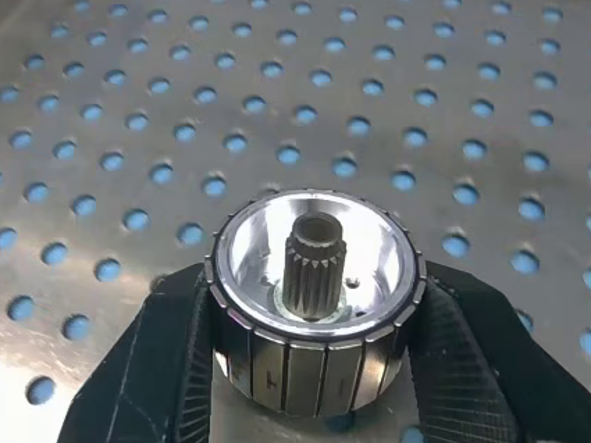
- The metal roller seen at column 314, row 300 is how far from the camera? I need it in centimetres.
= 9.0
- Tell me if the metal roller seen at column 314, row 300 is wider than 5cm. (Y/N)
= N
